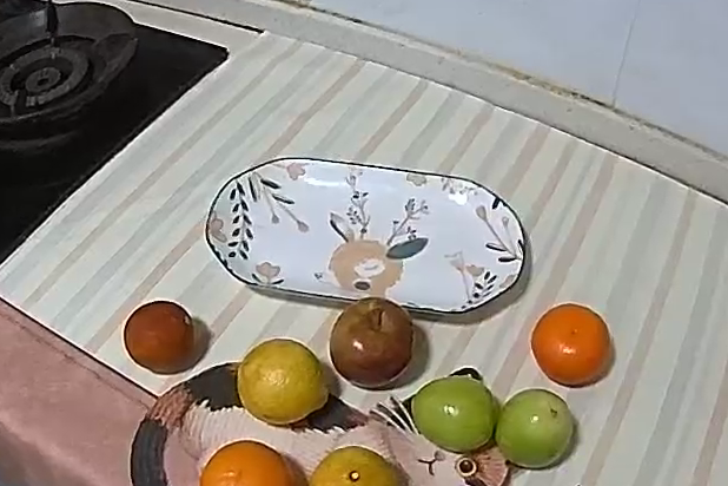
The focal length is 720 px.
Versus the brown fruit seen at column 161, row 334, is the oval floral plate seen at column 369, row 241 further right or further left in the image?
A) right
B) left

A

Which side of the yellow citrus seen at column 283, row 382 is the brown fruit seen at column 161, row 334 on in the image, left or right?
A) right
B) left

B

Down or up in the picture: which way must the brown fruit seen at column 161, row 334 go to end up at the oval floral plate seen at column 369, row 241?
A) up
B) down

A

